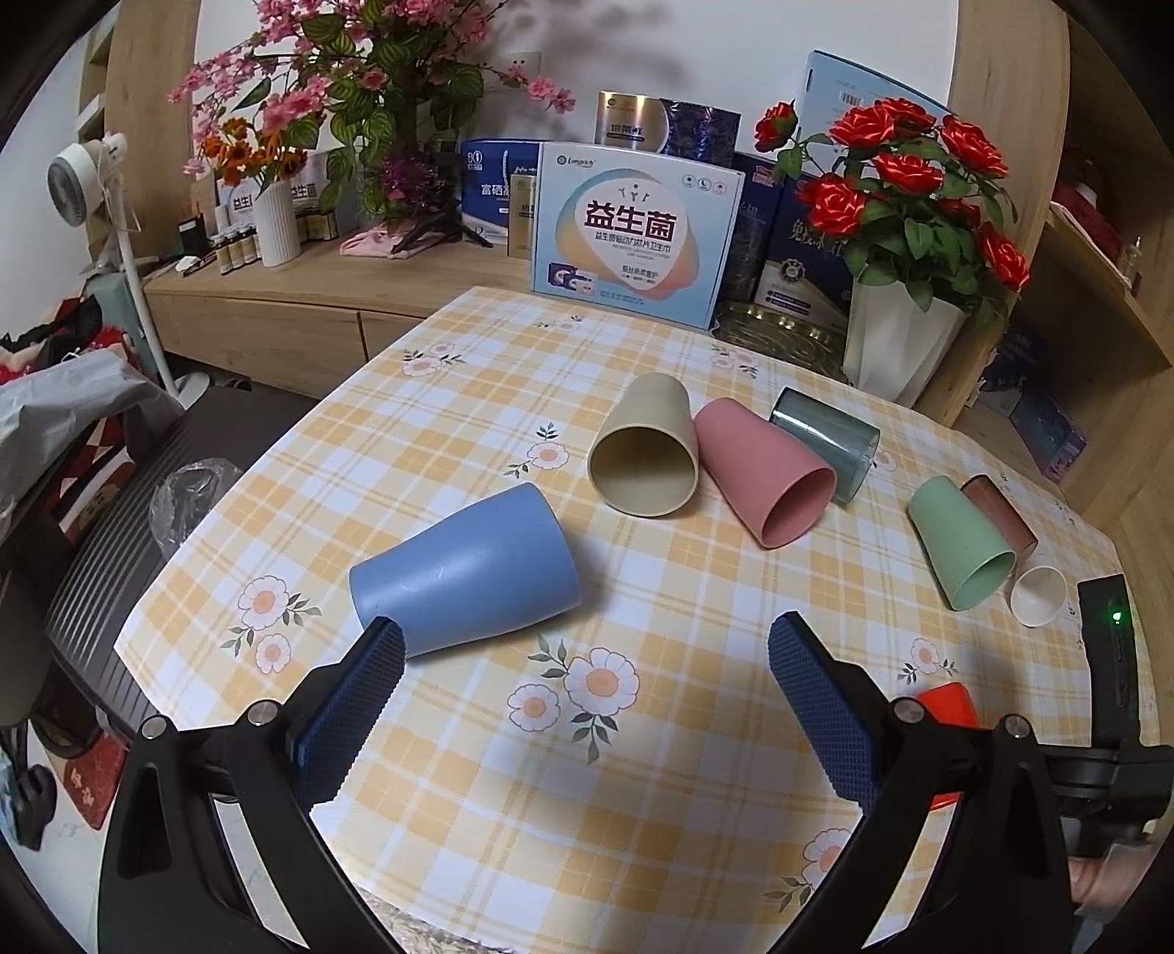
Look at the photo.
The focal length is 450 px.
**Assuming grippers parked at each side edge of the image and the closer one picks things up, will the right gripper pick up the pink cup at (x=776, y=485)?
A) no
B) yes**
B

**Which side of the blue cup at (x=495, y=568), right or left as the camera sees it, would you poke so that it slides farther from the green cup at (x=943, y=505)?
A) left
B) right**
B

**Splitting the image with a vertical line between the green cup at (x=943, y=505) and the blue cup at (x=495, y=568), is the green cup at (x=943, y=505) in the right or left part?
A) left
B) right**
B

